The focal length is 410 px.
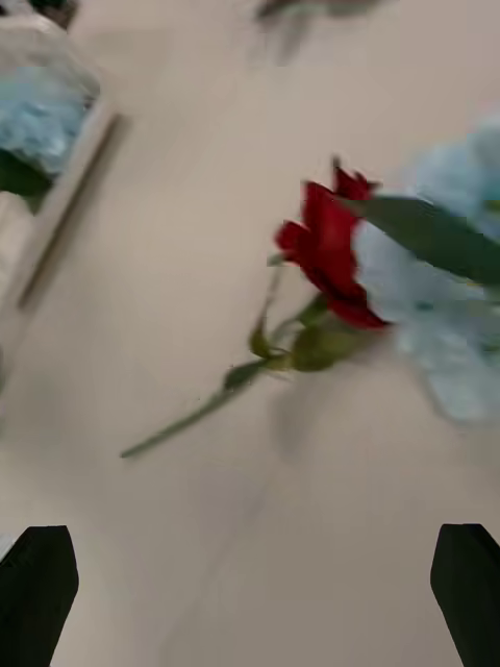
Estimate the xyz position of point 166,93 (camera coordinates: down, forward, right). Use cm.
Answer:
(-30.9, 51.9, -10.0)

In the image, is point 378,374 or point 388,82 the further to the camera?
point 388,82

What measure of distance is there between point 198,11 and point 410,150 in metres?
0.41

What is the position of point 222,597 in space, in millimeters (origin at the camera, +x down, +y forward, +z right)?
(188, 290, -16)

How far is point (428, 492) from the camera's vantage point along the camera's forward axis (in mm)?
231

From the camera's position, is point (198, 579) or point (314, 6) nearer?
point (198, 579)

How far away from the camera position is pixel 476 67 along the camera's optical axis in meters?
0.28

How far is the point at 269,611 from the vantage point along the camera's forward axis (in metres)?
0.27

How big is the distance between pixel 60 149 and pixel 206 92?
0.19m

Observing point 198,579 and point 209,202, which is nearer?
point 198,579

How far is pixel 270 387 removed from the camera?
1.023 ft

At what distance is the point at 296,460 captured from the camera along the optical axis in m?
0.28

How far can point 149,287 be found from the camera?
1.422 ft

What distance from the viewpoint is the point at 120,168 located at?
0.54 m

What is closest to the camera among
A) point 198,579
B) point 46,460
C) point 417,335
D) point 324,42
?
point 417,335

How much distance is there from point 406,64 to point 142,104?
36.7 centimetres

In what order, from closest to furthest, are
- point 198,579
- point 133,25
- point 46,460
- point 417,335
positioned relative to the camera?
point 417,335 < point 198,579 < point 46,460 < point 133,25

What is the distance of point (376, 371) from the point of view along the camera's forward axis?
0.27 metres

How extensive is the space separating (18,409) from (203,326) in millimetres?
325

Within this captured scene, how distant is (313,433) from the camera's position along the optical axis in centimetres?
28.2

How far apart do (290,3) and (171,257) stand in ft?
0.95

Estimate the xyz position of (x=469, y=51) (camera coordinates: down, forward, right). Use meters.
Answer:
(-0.201, 0.287, 0.159)

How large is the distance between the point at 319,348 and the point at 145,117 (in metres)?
0.43
